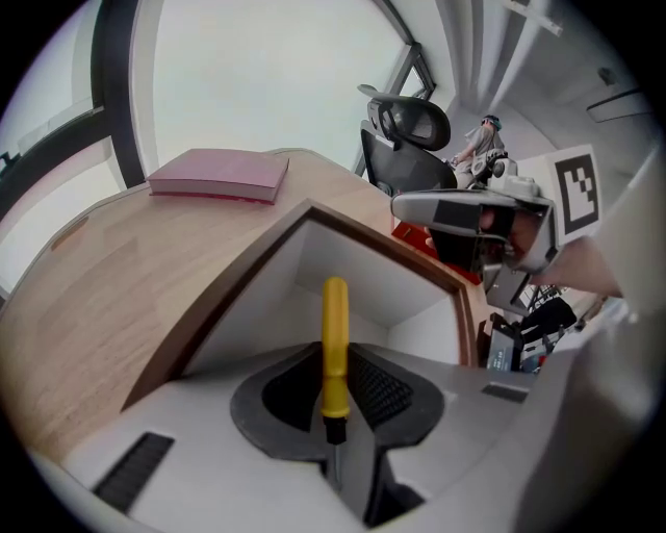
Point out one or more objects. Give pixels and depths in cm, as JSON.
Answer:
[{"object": "yellow-handled screwdriver", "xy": [333, 338], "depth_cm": 10.2}, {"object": "open wooden container", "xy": [390, 249], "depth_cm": 9.2}]

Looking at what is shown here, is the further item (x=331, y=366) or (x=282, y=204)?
(x=282, y=204)

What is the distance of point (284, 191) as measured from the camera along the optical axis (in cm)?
26.5

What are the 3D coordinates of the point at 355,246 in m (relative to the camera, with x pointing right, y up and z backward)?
(0.015, 0.013, -0.097)

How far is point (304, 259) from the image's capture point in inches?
4.98

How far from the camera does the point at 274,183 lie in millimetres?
210

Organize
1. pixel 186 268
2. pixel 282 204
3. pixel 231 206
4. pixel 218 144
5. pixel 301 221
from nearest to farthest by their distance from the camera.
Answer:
1. pixel 301 221
2. pixel 186 268
3. pixel 231 206
4. pixel 282 204
5. pixel 218 144

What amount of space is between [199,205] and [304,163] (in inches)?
11.44

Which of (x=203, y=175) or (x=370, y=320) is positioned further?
(x=203, y=175)

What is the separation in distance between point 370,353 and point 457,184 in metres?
0.495

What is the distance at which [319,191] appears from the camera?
30.1cm

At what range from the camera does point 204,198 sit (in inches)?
7.80

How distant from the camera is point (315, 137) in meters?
0.872

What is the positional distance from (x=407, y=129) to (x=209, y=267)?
581mm

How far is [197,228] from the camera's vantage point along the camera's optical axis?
16.4cm

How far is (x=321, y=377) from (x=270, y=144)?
1.001 metres

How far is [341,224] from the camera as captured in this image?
9.1 centimetres

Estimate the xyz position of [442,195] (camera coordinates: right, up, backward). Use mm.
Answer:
(90, 58, -106)
